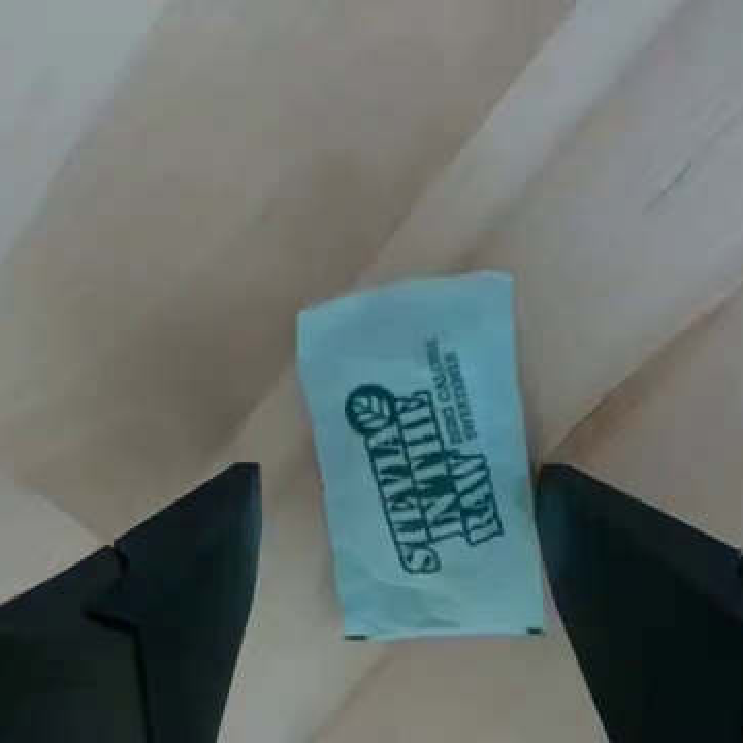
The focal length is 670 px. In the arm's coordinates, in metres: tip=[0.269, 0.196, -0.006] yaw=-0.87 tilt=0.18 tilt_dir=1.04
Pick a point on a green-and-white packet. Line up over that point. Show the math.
Green-and-white packet: pixel (405, 347)
Going straight down, the gripper lands at: (379, 490)
Offset right in the picture ≈ 0.004 m
Offset up in the picture ≈ 0.024 m
Picture right, in the arm's axes = (cos(yaw), sin(yaw)) = (cos(-0.87), sin(-0.87)) = (0.645, -0.764)
Picture up, in the arm's axes = (-sin(yaw), cos(yaw)) = (0.764, 0.645)
Move = offset right × picture right + offset up × picture up = 0.004 × (0.645, -0.764) + 0.024 × (0.764, 0.645) = (0.021, 0.012) m
Target = tip + move = (0.269, 0.196) + (0.021, 0.012) = (0.290, 0.208) m
Distance to move = √(0.021² + 0.012²) = 0.024 m
Already lined up (within 0.02 m)? 0.024 ≥ 0.02, so no
